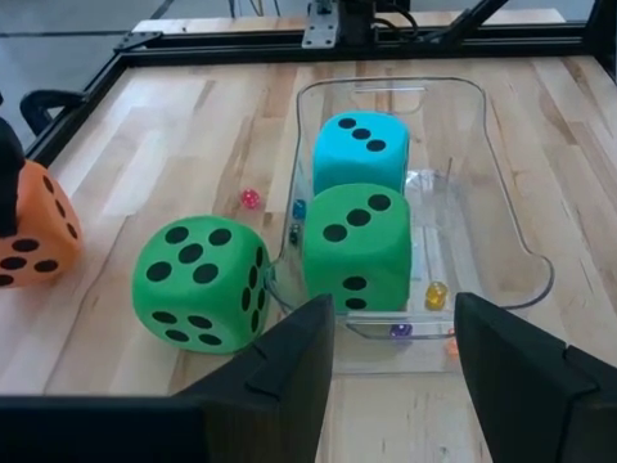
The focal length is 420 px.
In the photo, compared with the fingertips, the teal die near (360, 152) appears higher.
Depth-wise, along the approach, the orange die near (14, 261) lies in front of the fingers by 20.6 centimetres.
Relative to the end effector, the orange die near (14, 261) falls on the left.
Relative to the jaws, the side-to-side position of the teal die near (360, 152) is 1.0 centimetres to the left.
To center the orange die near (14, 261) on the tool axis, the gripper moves 28.8 centimetres to the left and 7.7 centimetres down.
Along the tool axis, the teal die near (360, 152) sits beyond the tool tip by 26.0 centimetres.
